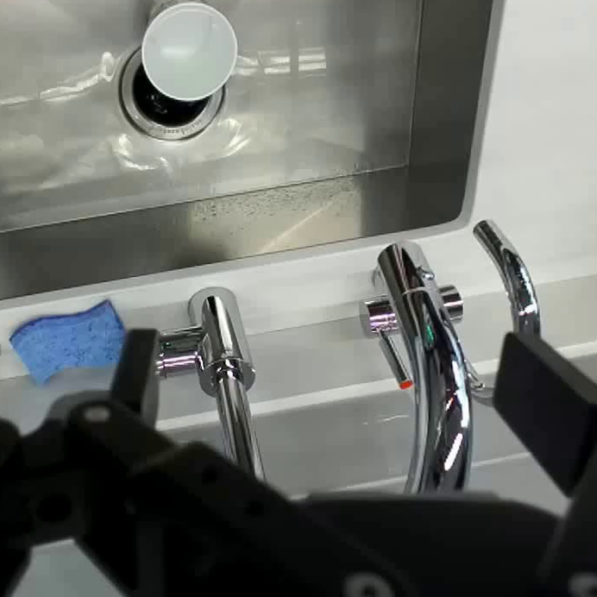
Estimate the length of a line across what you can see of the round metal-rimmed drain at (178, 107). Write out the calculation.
Actual span ≈ 11.3 cm
Endpoints: (119, 82), (211, 122)
Apparent span = √((211 − 119)² + (122 − 82)²) = 100 px
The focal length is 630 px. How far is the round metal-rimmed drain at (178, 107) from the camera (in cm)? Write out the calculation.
Depth = focal length × actual span ÷ apparent span = 630 × 11.3 ÷ 100 = 71.2 cm
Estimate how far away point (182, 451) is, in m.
0.098
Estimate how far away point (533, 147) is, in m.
0.627
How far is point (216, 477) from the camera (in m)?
0.092
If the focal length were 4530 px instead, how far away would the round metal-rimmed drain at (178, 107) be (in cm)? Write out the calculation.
Depth = focal length × actual span ÷ apparent span = 4530 × 11.3 ÷ 100 = 511.9 cm
